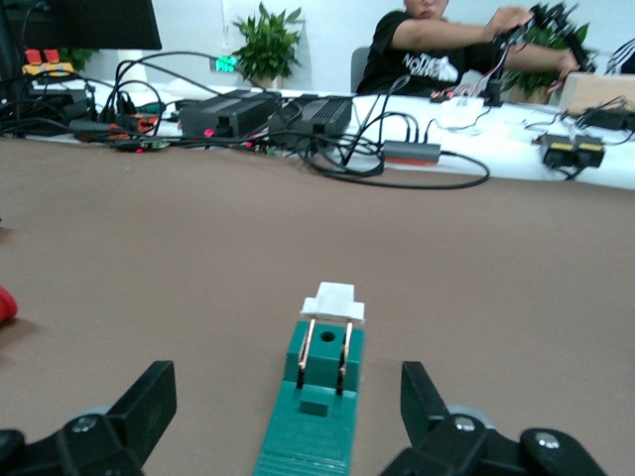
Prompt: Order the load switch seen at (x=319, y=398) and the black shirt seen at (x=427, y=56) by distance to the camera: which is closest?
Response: The load switch.

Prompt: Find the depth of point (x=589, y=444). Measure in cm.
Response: 21.9 cm.

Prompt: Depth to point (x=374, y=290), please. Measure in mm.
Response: 341 mm.

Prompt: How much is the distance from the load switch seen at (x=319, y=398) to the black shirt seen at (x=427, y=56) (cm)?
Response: 171.9 cm.

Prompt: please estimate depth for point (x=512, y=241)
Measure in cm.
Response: 41.7 cm.

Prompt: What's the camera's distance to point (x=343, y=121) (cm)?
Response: 75.9 cm.

